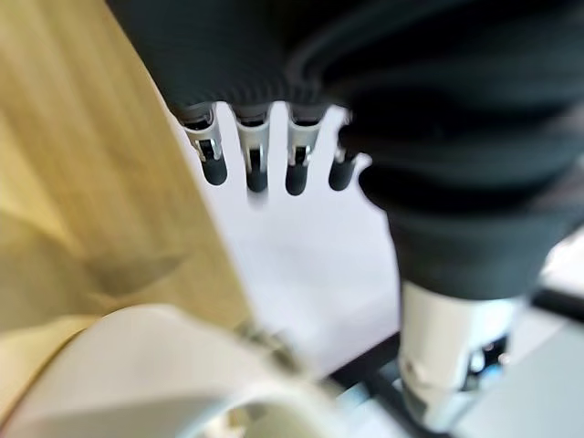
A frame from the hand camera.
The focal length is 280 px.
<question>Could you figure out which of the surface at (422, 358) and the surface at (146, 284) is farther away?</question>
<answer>The surface at (146, 284)</answer>
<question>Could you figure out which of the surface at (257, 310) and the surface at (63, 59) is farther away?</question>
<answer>The surface at (257, 310)</answer>
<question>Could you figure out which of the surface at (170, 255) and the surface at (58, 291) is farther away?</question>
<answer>The surface at (170, 255)</answer>
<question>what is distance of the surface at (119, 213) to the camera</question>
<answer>Approx. 0.107 m</answer>
